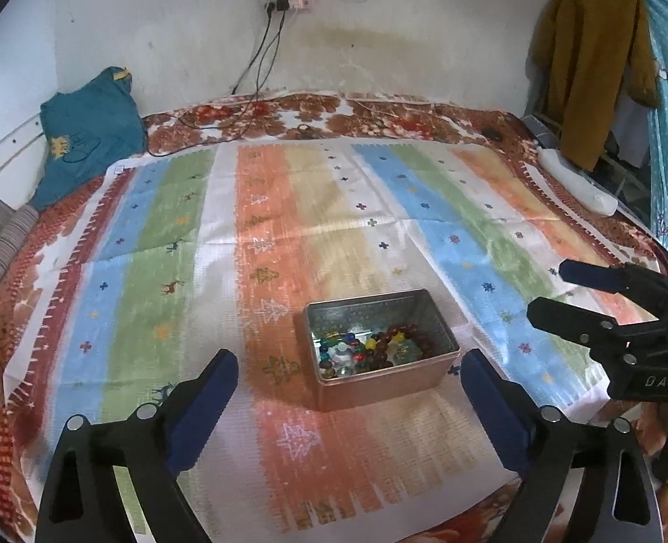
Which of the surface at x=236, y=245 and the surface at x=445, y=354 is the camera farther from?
The surface at x=236, y=245
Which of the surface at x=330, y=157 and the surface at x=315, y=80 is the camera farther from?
The surface at x=315, y=80
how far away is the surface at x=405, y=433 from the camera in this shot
9.9 in
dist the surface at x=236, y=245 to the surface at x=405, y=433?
14.0 in
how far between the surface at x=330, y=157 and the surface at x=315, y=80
19.3 in
